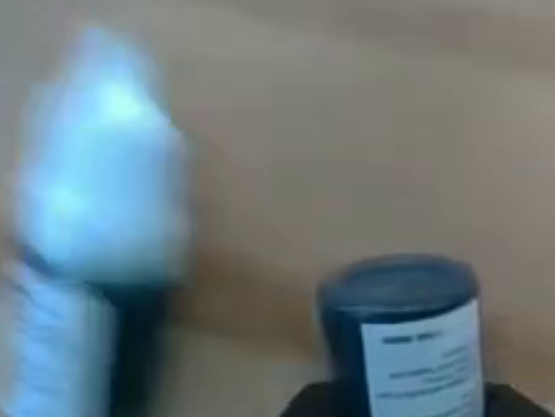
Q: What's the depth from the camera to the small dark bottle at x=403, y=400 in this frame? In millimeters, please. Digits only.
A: 89
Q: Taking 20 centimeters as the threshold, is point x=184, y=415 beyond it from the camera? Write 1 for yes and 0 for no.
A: 0
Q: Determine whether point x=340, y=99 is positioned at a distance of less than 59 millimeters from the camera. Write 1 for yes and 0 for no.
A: 0
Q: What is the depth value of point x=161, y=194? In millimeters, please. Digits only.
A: 100
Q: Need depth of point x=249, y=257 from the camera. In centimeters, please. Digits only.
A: 11.2
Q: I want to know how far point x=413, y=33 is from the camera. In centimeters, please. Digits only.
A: 10.4
